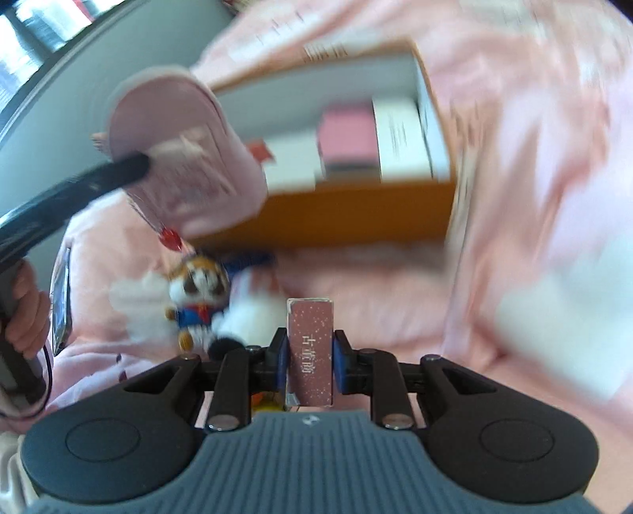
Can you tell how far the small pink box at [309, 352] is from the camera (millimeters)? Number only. 122
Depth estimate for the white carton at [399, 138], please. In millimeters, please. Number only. 318
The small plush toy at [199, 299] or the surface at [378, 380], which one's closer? surface at [378, 380]
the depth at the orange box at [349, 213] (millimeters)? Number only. 256
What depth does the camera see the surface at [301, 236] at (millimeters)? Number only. 297
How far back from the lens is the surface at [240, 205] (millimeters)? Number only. 198
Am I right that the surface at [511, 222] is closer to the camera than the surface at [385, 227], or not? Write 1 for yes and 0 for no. 1
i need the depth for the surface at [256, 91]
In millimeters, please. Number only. 323
